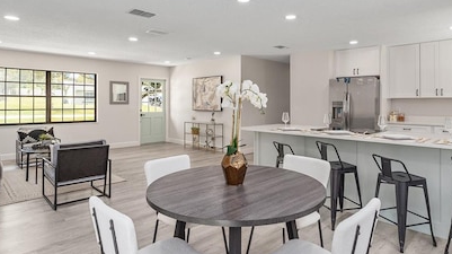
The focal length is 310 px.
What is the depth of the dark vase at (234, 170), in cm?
194.8
